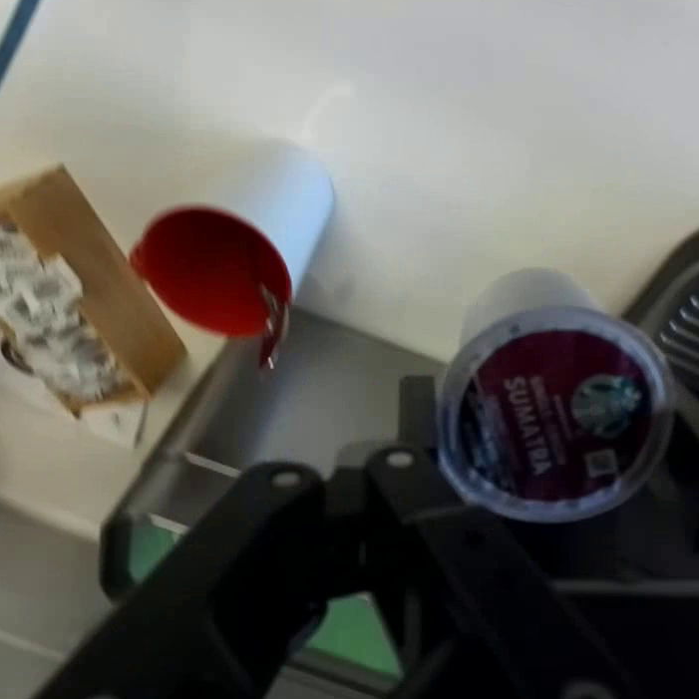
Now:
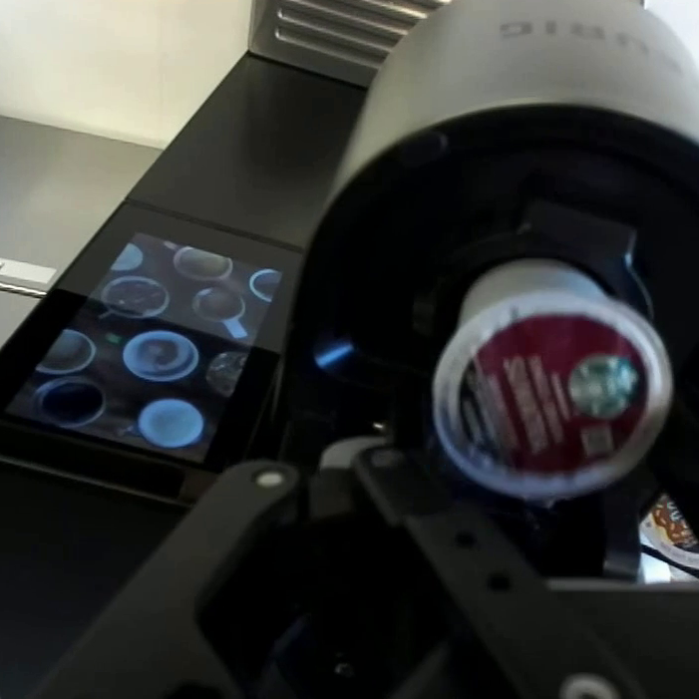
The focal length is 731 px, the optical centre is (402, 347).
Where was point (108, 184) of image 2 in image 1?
hidden
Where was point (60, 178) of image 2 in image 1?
hidden
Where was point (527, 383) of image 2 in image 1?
moved
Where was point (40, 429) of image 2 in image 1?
out of view
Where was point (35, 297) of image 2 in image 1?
hidden
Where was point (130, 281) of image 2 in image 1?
hidden
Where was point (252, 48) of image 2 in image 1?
hidden
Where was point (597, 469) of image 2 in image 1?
moved
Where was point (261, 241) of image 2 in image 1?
out of view
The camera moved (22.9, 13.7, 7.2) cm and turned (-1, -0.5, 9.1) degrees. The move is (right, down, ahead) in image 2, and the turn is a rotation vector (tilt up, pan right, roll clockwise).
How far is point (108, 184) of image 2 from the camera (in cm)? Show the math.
In image 1: hidden, so can't triangulate
Estimated depth ≈ 44.8 cm
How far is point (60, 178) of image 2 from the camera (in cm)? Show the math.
In image 1: hidden, so can't triangulate
Estimated depth ≈ 44.4 cm
